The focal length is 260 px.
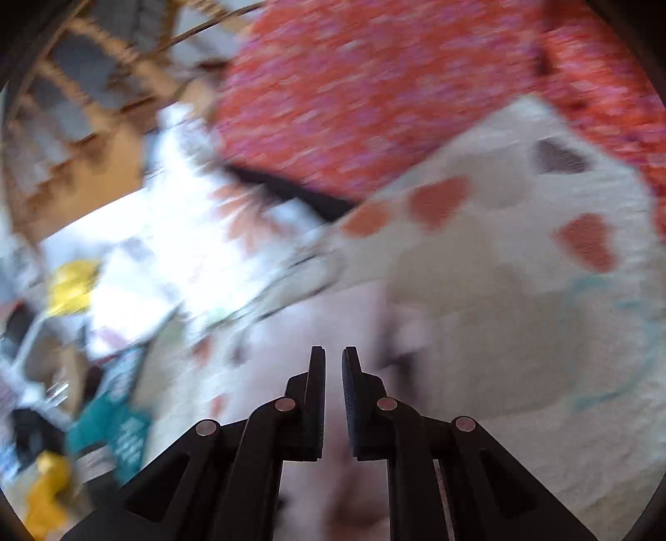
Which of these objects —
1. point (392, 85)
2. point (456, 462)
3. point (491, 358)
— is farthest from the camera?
point (392, 85)

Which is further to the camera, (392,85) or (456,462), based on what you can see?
(392,85)

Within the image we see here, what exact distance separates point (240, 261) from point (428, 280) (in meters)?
0.322

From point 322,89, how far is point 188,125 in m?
0.246

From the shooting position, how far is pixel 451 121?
0.304 meters

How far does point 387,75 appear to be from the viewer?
26.9 cm

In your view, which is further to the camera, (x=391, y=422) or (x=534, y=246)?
(x=534, y=246)

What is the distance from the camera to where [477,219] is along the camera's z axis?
0.213m

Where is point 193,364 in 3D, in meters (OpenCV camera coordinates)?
(-0.331, 0.190, 0.542)

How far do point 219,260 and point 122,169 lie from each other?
548mm

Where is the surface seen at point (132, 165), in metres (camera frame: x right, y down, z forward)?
(-0.583, -0.358, 0.528)

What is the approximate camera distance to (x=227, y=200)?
0.388m

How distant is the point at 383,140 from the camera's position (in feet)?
1.158

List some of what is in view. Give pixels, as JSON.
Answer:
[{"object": "teal box", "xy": [121, 429]}]

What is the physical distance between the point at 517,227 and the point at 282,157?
0.366 meters

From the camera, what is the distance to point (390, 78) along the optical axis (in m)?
0.270

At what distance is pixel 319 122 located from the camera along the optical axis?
34.0 centimetres

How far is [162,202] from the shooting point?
41.8 centimetres
